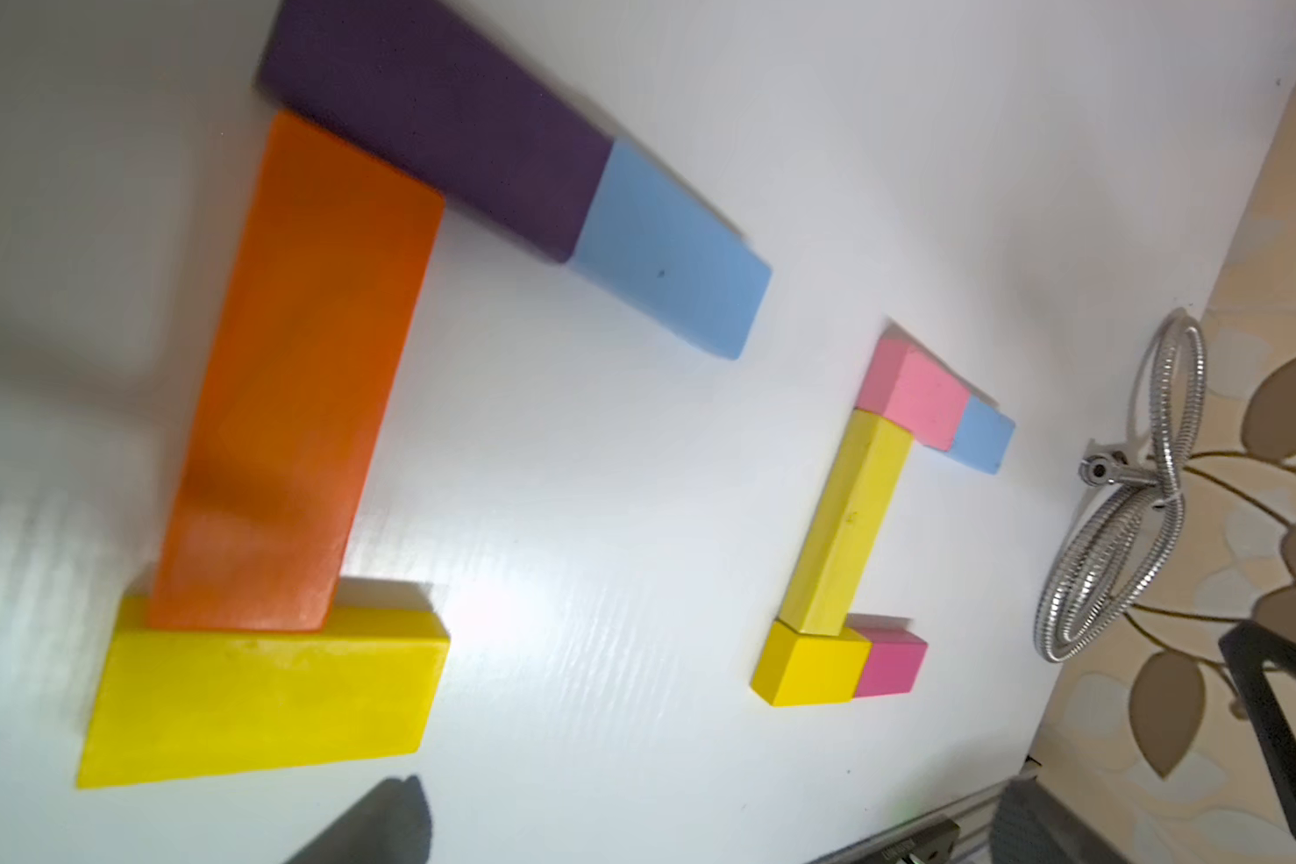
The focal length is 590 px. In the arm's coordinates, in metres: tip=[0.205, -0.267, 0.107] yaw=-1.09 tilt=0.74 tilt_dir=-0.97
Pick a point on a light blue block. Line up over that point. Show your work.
Light blue block: at (657, 251)
Spot straight below the gripper: (485, 576)
Offset right in the picture ≈ 0.048 m
Offset up in the picture ≈ 0.077 m
Picture right, in the arm's axes = (cos(yaw), sin(yaw)) = (cos(-1.09), sin(-1.09)) = (0.462, -0.887)
Picture up, in the arm's axes = (-sin(yaw), cos(yaw)) = (0.887, 0.462)
Move = offset right · picture right + offset up · picture up = 0.048 · (0.462, -0.887) + 0.077 · (0.887, 0.462) = (0.090, -0.007) m
Goal = tip + move = (0.205, -0.267) + (0.090, -0.007) = (0.295, -0.274) m
Length of the move = √(0.090² + (-0.007)²) = 0.090 m
Lined up before the move (within 0.02 m)? 0.090 ≥ 0.02, so no
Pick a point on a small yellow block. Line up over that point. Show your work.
Small yellow block: at (207, 704)
Spot straight below the gripper: (485, 576)
Offset right in the picture ≈ -0.059 m
Offset up in the picture ≈ 0.001 m
Picture right, in the arm's axes = (cos(yaw), sin(yaw)) = (cos(-1.09), sin(-1.09)) = (0.462, -0.887)
Picture up, in the arm's axes = (-sin(yaw), cos(yaw)) = (0.887, 0.462)
Move = offset right · picture right + offset up · picture up = -0.059 · (0.462, -0.887) + 0.001 · (0.887, 0.462) = (-0.026, 0.053) m
Goal = tip + move = (0.205, -0.267) + (-0.026, 0.053) = (0.179, -0.214) m
Length of the move = √((-0.026)² + 0.053²) = 0.059 m
Lined up before the move (within 0.02 m)? 0.059 ≥ 0.02, so no
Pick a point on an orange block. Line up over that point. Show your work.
Orange block: at (341, 225)
Spot straight below the gripper: (485, 576)
Offset right in the picture ≈ -0.020 m
Offset up in the picture ≈ 0.083 m
Picture right, in the arm's axes = (cos(yaw), sin(yaw)) = (cos(-1.09), sin(-1.09)) = (0.462, -0.887)
Picture up, in the arm's axes = (-sin(yaw), cos(yaw)) = (0.887, 0.462)
Move = offset right · picture right + offset up · picture up = -0.020 · (0.462, -0.887) + 0.083 · (0.887, 0.462) = (0.064, 0.056) m
Goal = tip + move = (0.205, -0.267) + (0.064, 0.056) = (0.269, -0.211) m
Length of the move = √(0.064² + 0.056²) = 0.085 m
Lined up before the move (within 0.02 m)? 0.085 ≥ 0.02, so no
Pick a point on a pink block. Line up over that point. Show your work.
Pink block: at (915, 394)
Spot straight below the gripper: (485, 576)
Offset right in the picture ≈ 0.173 m
Offset up in the picture ≈ 0.022 m
Picture right, in the arm's axes = (cos(yaw), sin(yaw)) = (cos(-1.09), sin(-1.09)) = (0.462, -0.887)
Picture up, in the arm's axes = (-sin(yaw), cos(yaw)) = (0.887, 0.462)
Move = offset right · picture right + offset up · picture up = 0.173 · (0.462, -0.887) + 0.022 · (0.887, 0.462) = (0.099, -0.143) m
Goal = tip + move = (0.205, -0.267) + (0.099, -0.143) = (0.304, -0.410) m
Length of the move = √(0.099² + (-0.143)²) = 0.174 m
Lined up before the move (within 0.02 m)? 0.174 ≥ 0.02, so no
